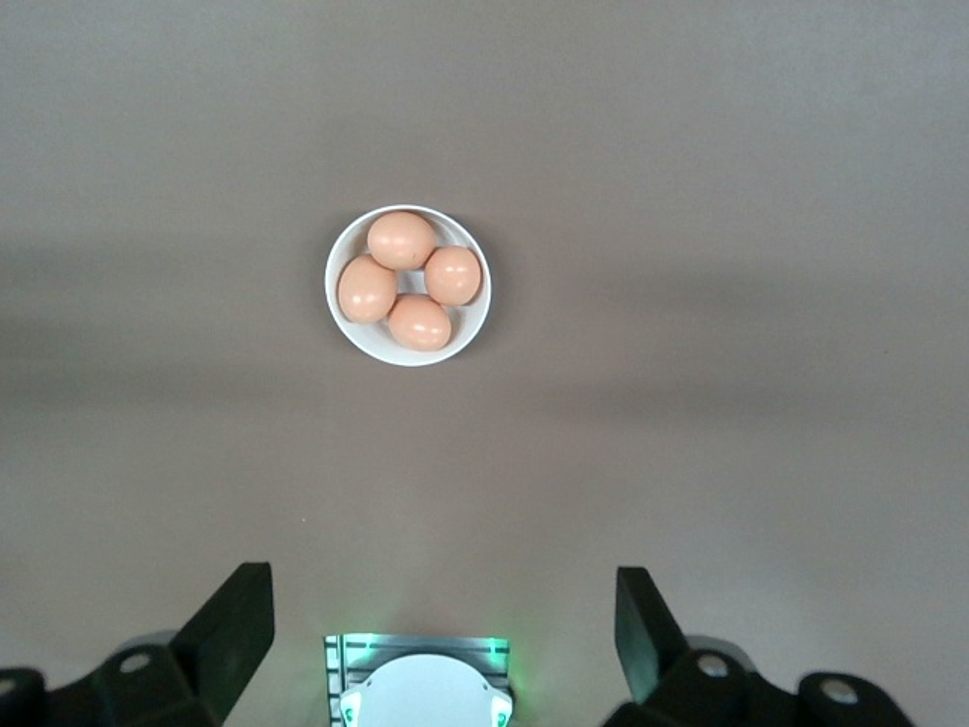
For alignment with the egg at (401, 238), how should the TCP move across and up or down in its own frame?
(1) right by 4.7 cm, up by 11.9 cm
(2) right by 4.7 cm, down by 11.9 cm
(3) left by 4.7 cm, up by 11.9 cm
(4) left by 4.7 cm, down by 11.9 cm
3

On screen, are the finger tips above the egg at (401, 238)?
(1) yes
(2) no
2

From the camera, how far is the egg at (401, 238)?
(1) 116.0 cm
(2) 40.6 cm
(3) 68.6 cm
2

